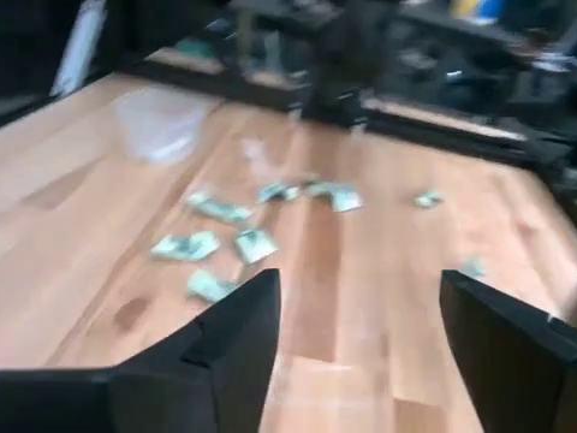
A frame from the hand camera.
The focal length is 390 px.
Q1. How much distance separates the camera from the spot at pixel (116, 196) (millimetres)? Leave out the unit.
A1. 407

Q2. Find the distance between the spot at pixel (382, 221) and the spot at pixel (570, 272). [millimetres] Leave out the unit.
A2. 222

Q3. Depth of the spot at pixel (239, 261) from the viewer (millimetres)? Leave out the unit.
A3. 357

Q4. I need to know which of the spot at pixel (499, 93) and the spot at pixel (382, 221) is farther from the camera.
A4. spot at pixel (499, 93)

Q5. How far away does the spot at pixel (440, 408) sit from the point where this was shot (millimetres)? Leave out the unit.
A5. 262

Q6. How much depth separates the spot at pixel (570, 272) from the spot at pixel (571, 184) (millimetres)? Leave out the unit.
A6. 141

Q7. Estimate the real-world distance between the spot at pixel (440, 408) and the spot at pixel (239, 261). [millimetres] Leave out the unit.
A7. 200

